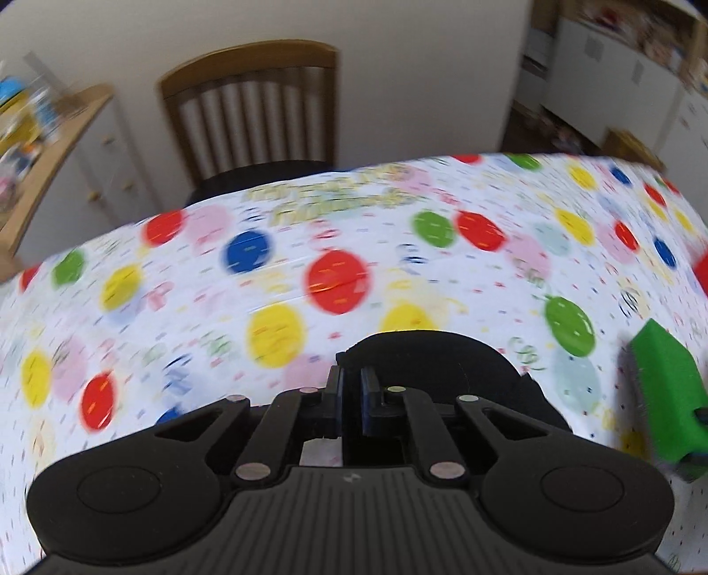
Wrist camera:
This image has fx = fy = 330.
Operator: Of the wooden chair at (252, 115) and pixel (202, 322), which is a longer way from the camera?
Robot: wooden chair at (252, 115)
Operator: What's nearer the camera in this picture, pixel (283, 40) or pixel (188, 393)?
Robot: pixel (188, 393)
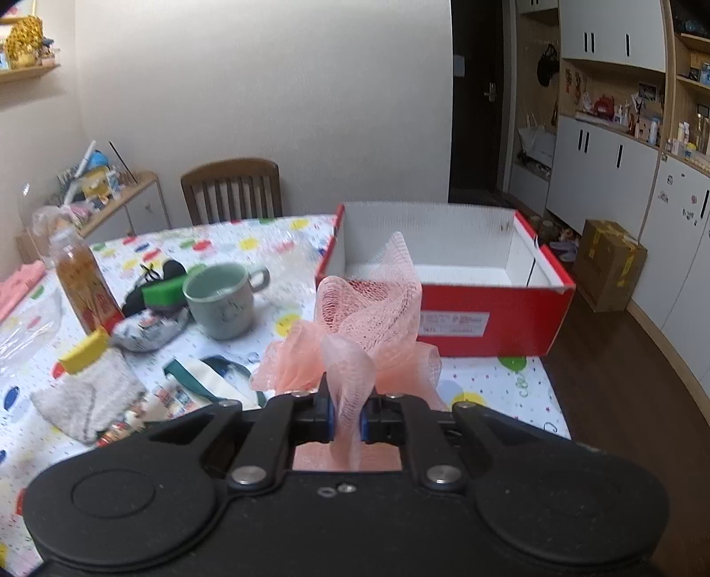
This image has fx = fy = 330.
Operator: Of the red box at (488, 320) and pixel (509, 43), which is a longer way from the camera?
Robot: pixel (509, 43)
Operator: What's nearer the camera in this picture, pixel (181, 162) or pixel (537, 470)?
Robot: pixel (537, 470)
